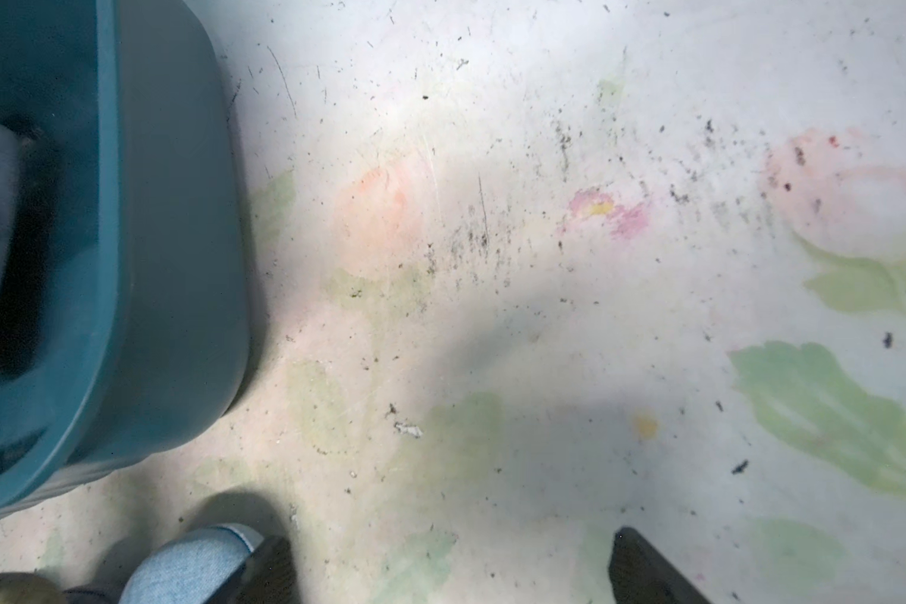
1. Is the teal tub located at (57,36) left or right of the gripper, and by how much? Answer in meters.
Close to 0.217 m left.
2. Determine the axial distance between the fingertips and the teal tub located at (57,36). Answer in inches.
Roughly 8.0 in ahead of the tips.
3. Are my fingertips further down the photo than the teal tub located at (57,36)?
Yes.
